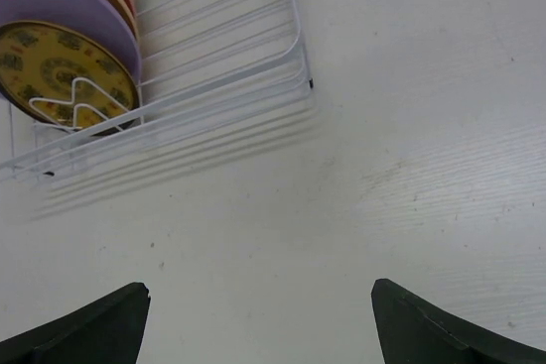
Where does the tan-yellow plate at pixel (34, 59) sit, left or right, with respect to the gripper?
Left
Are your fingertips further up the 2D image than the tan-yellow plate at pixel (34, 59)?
No
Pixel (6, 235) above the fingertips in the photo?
Yes
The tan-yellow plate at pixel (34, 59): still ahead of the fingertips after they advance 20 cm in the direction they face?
Yes
